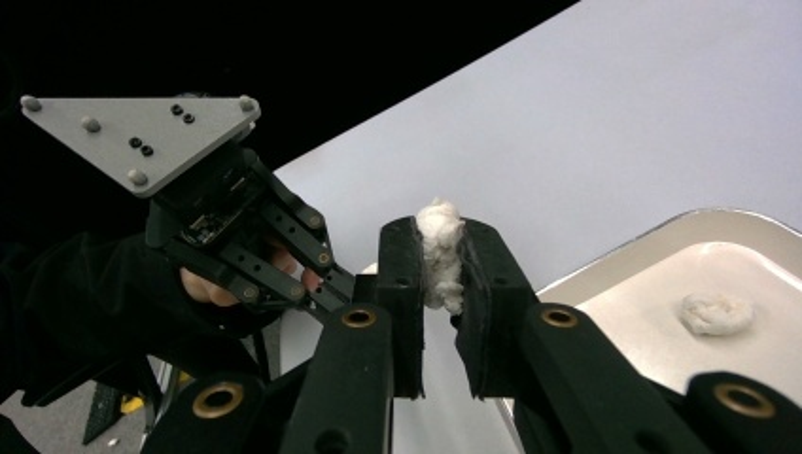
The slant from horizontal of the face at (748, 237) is 69°.
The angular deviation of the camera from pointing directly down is 52°.
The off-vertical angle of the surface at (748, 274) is 89°.
